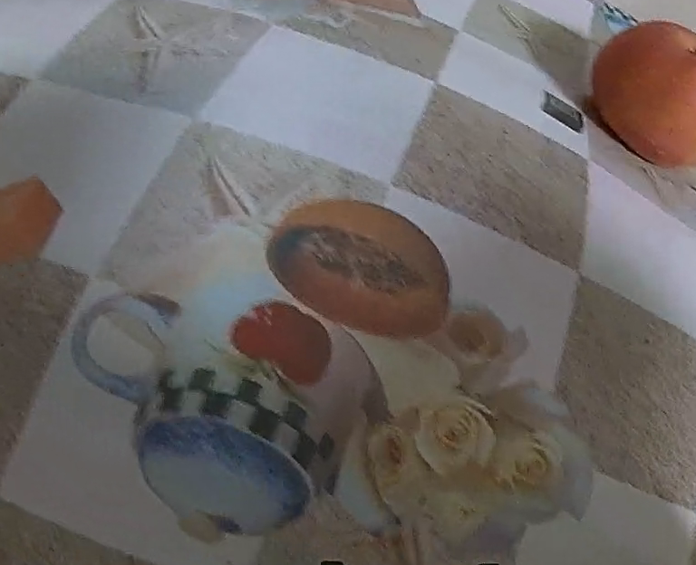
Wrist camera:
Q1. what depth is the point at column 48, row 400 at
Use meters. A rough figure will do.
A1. From the viewpoint of this photo, the point at column 48, row 400 is 0.12 meters away.

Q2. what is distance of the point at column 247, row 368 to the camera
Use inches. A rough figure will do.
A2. The z-distance from the camera to the point at column 247, row 368 is 5 inches.

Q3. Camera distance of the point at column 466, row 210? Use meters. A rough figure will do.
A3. Measured from the camera, the point at column 466, row 210 is 0.17 meters away.

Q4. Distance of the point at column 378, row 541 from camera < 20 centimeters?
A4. Yep.

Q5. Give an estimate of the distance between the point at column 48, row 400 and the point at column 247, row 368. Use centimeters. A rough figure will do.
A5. The point at column 48, row 400 and the point at column 247, row 368 sit about 5 centimeters from each other.

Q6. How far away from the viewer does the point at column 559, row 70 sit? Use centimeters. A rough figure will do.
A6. Looking through the camera, the point at column 559, row 70 is about 25 centimeters away.

